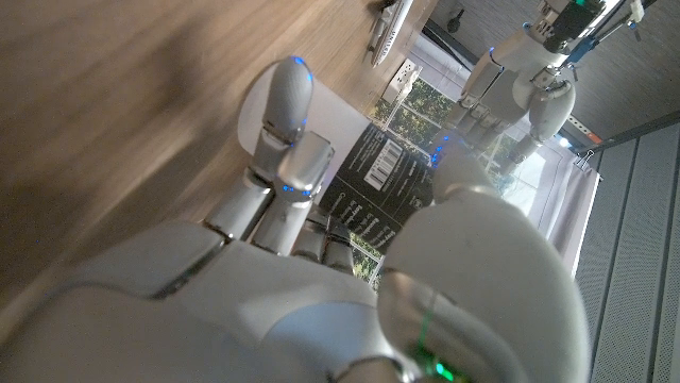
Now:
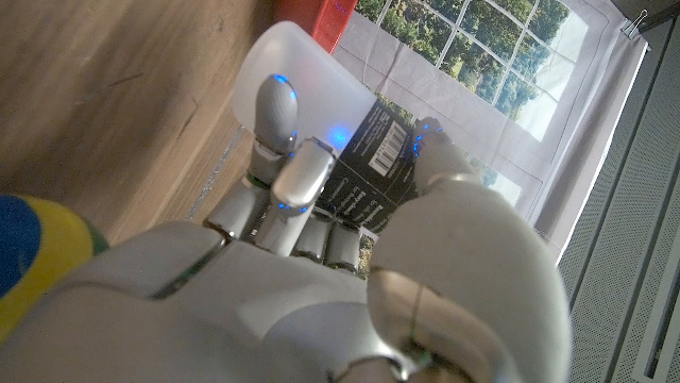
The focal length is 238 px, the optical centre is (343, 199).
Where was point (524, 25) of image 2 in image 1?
[490, 157]
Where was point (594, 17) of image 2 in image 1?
[549, 153]
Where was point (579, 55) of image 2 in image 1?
[540, 182]
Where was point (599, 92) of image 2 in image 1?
[562, 213]
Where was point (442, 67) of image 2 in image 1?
hidden
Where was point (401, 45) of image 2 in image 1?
hidden
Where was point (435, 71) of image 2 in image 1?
hidden
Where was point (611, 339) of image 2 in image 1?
out of view
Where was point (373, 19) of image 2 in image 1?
hidden
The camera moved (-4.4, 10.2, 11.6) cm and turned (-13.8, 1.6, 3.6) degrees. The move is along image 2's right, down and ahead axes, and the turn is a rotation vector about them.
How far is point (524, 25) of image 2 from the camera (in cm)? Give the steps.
Match in image 1: (490, 157)
Lens distortion: small, but non-square pixels can throw off triangulation
Estimated depth ~ 72.4 cm
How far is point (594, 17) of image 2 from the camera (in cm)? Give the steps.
Match in image 1: (549, 153)
Lens distortion: small, but non-square pixels can throw off triangulation
Estimated depth ~ 75.5 cm
